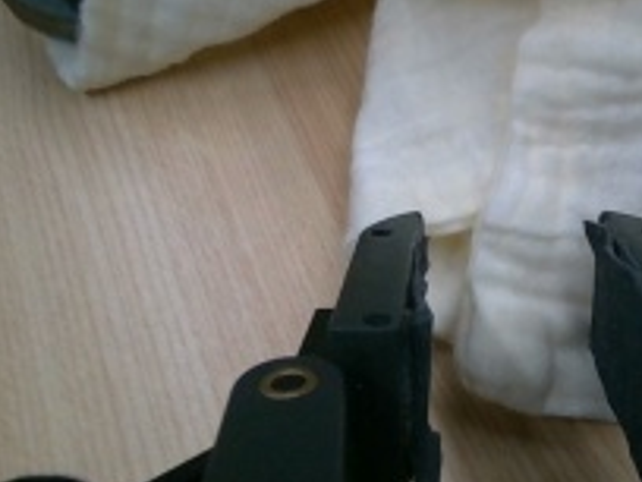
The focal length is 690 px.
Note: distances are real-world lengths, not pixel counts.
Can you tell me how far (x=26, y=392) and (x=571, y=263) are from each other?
9.9cm

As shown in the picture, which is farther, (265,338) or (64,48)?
(64,48)

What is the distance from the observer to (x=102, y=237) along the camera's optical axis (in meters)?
0.15

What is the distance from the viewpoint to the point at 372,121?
13.3 centimetres

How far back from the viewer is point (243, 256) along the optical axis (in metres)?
0.14

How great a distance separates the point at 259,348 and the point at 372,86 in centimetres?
5.4

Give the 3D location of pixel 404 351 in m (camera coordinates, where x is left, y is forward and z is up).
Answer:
(-0.009, 0.071, -0.011)

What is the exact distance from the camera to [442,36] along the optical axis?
0.426ft

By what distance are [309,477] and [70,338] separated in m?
0.09

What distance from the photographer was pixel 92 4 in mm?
145

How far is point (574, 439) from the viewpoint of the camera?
103 mm

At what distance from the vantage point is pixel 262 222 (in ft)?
0.45

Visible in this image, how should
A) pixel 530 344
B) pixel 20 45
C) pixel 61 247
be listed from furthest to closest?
pixel 20 45, pixel 61 247, pixel 530 344

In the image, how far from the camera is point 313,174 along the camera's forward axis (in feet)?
0.46

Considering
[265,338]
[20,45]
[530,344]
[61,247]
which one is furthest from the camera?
[20,45]

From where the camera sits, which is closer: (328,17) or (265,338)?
(265,338)

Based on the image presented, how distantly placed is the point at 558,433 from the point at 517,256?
3.1 cm

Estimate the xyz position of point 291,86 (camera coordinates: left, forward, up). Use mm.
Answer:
(6, 151, 33)

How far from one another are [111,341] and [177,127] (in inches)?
1.86

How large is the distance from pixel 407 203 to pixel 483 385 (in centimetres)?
3.2

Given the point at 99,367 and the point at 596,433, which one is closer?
the point at 596,433

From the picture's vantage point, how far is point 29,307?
14.3 centimetres

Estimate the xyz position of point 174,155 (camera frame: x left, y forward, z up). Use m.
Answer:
(0.030, 0.150, 0.018)
